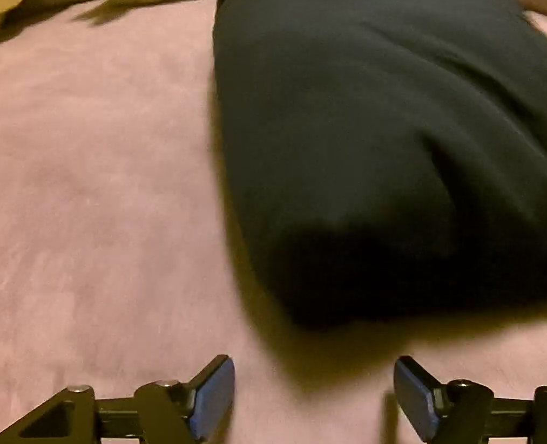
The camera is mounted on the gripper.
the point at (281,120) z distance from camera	176 millimeters
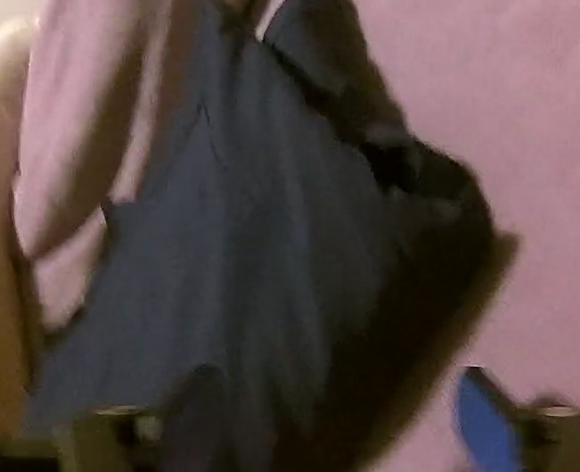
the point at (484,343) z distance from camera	190 millimeters
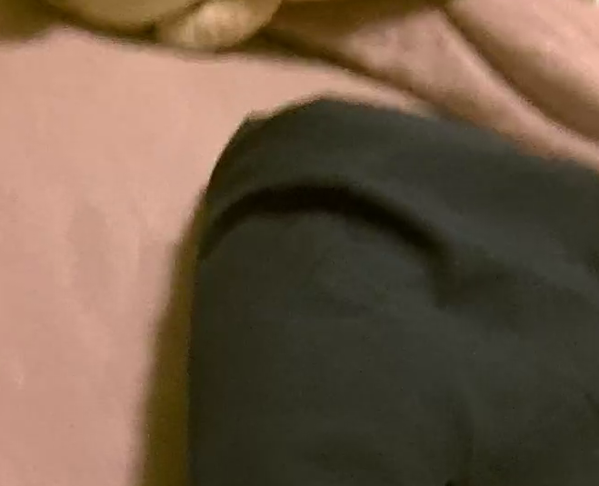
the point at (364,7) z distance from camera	617 millimeters
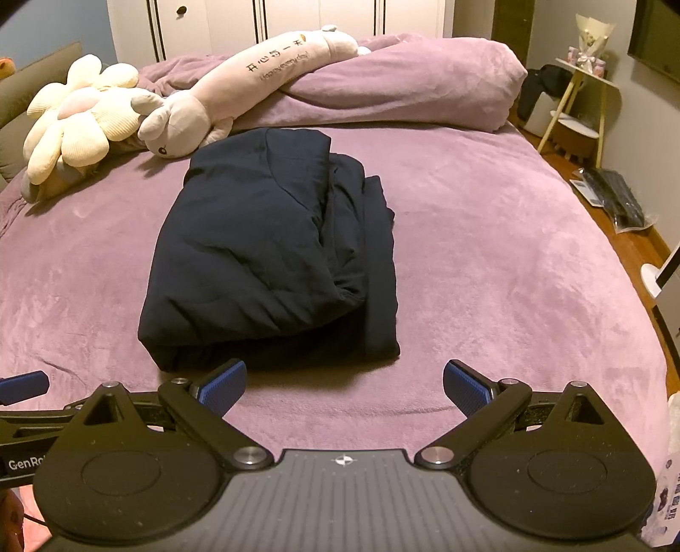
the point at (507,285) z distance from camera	371 millimeters
